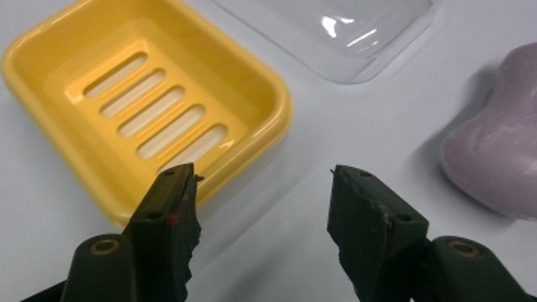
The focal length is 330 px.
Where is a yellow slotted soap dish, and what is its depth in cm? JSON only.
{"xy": [149, 96], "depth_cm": 17.7}
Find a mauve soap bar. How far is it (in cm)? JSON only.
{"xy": [497, 146], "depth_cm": 13.1}
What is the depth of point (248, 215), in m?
0.157
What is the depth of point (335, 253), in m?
0.147
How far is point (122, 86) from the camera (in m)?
0.180
